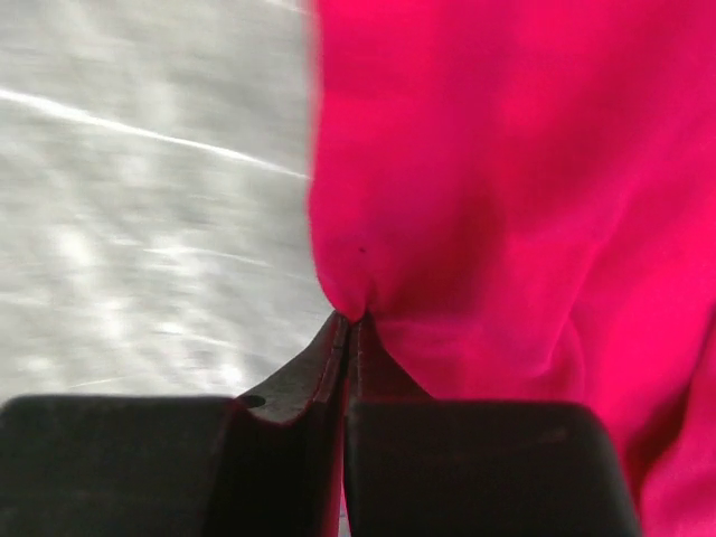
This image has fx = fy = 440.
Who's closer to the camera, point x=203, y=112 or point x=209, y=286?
point x=203, y=112

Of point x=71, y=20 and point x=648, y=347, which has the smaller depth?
point x=71, y=20

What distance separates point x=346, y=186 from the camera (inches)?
4.8 inches

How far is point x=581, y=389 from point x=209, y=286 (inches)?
5.2 inches

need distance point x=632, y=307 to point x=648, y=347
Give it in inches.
0.7 inches

